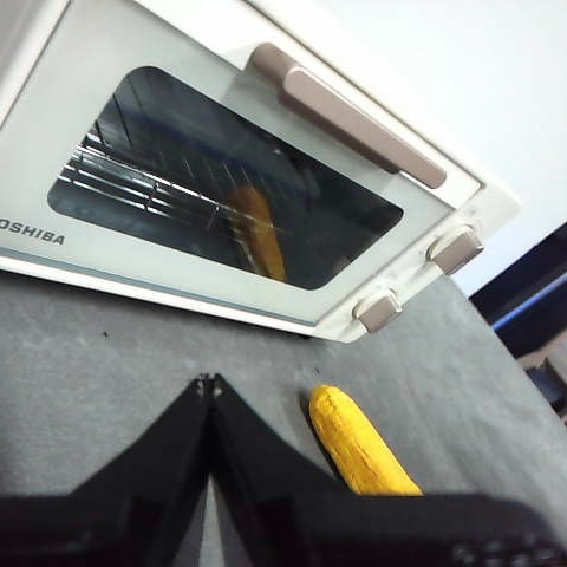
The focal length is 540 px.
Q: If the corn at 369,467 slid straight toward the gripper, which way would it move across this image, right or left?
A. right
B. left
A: B
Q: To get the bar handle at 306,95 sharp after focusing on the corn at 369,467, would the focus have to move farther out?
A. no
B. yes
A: A
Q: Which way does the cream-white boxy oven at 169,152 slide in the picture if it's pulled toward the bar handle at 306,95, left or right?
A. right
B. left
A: A
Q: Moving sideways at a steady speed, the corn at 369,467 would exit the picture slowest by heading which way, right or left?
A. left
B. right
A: A
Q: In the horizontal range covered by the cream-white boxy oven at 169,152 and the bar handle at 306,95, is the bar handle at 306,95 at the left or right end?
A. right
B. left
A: A
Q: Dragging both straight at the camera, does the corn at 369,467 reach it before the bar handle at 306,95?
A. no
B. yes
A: A
